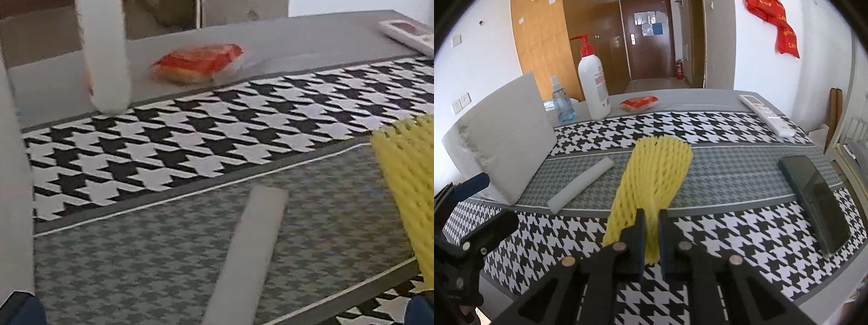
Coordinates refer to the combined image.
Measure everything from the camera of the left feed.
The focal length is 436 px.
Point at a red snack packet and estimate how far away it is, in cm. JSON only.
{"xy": [197, 61], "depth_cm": 38.6}
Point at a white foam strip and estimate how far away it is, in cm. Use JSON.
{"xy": [246, 269], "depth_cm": 20.8}
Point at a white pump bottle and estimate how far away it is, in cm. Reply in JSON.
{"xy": [100, 2], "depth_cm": 29.8}
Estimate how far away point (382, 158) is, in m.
0.222
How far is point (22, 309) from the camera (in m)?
0.094
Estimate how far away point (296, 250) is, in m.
0.233
